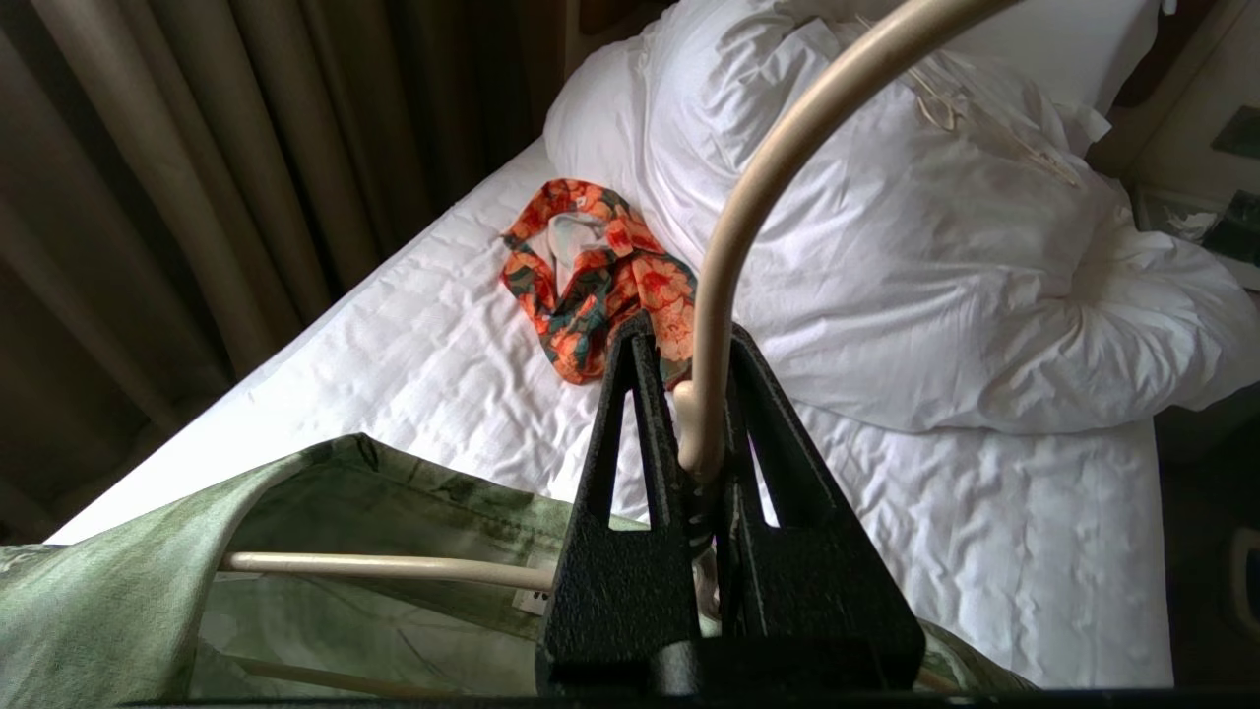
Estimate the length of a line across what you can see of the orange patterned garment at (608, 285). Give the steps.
Actual size ≈ 23.1 cm
Edges: (543, 348), (656, 241)
Size in the image = √((656 − 543)² + (348 − 241)²) = 156 px
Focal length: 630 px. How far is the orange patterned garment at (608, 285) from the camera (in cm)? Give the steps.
Distance = focal length × actual size / size in the image = 630 × 23.1 / 156 = 93.3 cm
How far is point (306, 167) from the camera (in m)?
1.500
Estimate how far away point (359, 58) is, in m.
1.570
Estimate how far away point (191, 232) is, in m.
1.320
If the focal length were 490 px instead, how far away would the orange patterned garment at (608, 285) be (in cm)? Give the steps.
Distance = focal length × actual size / size in the image = 490 × 23.1 / 156 = 72.6 cm
